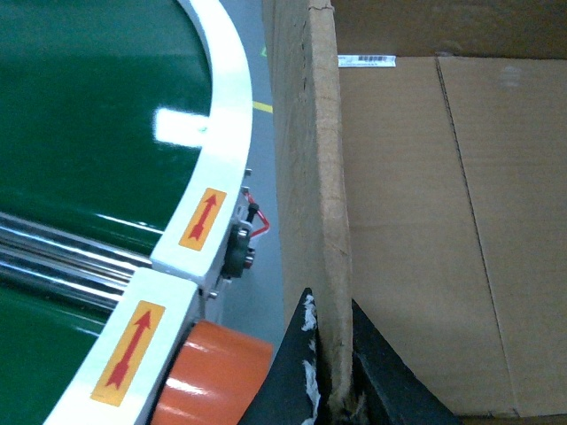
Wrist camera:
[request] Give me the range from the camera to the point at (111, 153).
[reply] About 46.9 cm.
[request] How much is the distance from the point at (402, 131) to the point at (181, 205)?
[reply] About 26.0 cm.
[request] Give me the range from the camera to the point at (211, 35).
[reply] About 65.7 cm.
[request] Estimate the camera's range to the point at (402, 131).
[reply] About 30.2 cm.
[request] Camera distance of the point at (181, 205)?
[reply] About 42.2 cm.
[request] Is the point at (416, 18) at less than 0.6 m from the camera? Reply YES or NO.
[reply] YES.
